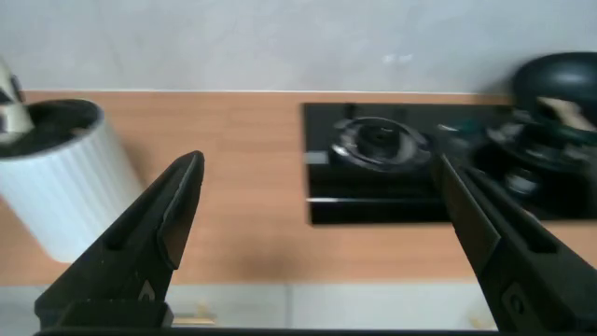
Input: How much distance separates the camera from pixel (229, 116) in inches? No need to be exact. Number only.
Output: 31
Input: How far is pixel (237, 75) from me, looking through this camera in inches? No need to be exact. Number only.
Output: 34
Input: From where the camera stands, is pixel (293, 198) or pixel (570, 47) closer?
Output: pixel (293, 198)
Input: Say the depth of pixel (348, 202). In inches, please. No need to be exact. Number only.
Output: 22
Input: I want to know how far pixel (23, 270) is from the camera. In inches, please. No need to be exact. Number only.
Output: 18
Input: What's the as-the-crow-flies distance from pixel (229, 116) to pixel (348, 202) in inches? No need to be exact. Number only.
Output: 16
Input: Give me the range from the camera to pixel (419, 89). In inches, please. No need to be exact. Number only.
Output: 36
